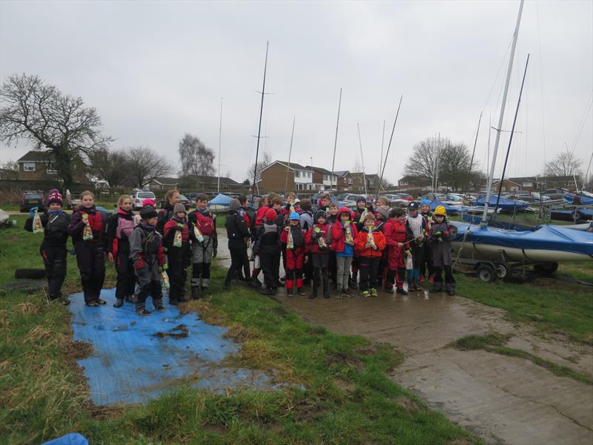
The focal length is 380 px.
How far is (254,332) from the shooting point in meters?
5.08

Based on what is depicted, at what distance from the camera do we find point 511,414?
3.60 m

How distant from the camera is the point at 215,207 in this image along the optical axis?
83.9 ft

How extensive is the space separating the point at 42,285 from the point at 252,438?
19.1 ft

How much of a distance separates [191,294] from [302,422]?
423 centimetres

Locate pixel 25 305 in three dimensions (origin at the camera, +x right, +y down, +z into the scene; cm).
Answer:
(-395, 120, 546)

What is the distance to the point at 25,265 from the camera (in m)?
8.93

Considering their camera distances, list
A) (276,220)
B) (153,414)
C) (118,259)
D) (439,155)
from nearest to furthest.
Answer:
(153,414) < (118,259) < (276,220) < (439,155)

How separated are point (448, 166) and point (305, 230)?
51235 millimetres

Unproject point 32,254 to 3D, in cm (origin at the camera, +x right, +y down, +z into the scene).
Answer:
(-742, 89, 1056)

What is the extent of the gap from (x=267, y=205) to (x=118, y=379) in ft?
16.2

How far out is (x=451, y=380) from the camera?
4.22m

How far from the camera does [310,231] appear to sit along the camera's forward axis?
24.2ft

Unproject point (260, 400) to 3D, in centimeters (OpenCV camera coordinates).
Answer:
(-32, 160, 337)

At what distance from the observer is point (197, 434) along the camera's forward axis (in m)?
2.91

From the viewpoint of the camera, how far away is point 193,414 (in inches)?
123

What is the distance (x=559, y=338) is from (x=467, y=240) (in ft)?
13.5

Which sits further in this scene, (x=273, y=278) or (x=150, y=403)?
(x=273, y=278)

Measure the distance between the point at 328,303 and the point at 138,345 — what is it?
135 inches

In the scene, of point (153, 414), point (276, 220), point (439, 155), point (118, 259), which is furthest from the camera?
point (439, 155)

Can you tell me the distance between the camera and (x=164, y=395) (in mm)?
3385

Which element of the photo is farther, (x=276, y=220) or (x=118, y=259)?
(x=276, y=220)

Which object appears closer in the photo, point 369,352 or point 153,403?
point 153,403
